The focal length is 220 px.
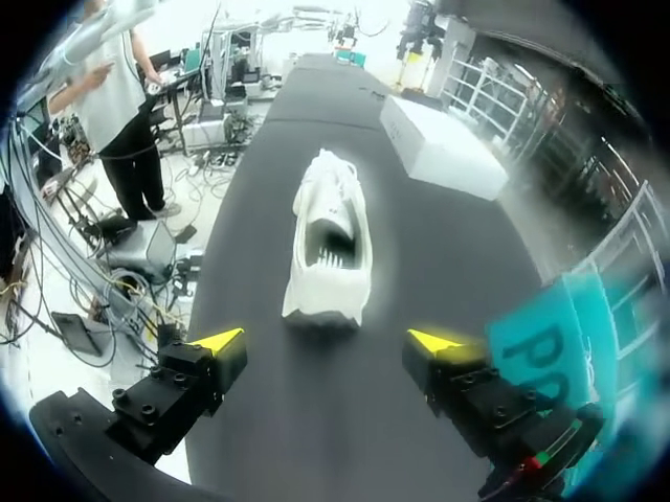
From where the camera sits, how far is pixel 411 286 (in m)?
0.296

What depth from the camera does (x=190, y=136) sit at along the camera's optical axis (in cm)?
151.7

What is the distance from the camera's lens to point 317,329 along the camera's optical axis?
0.245 meters

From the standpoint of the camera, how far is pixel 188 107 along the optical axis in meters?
1.623

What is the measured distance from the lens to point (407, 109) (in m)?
0.511

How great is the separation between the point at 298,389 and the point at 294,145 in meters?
0.480

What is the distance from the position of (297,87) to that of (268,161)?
2.413 feet

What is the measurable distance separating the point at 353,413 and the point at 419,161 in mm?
470

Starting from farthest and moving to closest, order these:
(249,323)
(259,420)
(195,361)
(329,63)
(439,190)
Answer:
(329,63), (439,190), (249,323), (259,420), (195,361)

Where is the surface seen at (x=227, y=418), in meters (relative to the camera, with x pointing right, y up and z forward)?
(-0.107, -0.177, 0.167)

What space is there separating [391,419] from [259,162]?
489 mm

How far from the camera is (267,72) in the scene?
9.430 feet

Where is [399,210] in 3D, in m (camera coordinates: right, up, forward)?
(0.130, 0.076, 0.386)

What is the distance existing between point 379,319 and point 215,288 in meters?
0.212

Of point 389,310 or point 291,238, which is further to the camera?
point 291,238

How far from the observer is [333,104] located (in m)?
0.710

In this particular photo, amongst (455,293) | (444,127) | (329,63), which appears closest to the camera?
(455,293)

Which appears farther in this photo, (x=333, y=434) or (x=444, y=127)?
(x=444, y=127)

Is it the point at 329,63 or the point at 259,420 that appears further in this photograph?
the point at 329,63

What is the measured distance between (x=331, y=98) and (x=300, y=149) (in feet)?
1.635

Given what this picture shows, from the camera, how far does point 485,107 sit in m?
2.487

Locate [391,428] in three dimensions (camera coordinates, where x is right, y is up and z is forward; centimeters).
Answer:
(7.0, -19.7, 18.2)

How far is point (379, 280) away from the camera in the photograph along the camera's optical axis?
0.294m
